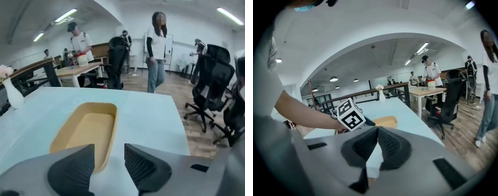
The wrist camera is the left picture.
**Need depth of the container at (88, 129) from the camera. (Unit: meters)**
0.173 meters.

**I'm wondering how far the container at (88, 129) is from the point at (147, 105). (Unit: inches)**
7.7 inches.

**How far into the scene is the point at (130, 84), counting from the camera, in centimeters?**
242.8 centimeters.

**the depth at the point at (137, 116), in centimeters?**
22.2 centimeters.

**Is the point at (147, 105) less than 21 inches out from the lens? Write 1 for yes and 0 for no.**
1

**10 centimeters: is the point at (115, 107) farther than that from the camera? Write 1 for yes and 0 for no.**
1

